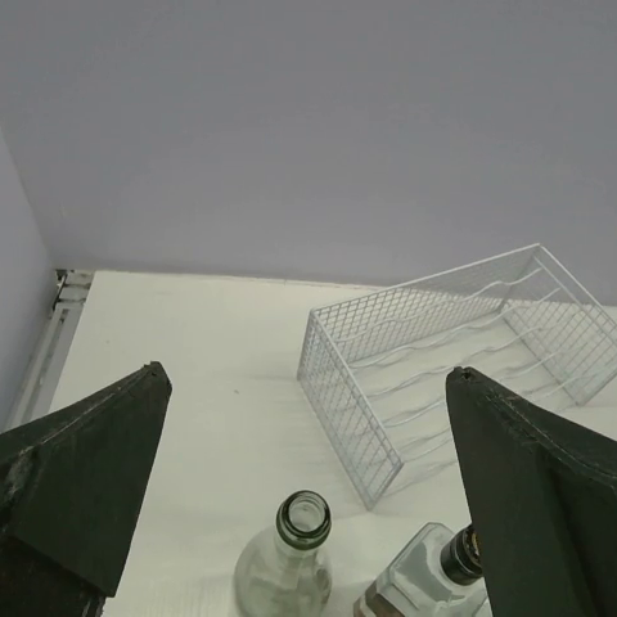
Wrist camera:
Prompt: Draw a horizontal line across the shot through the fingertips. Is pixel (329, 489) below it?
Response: yes

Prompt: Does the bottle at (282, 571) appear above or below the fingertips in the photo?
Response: below

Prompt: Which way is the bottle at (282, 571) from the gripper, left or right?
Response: left

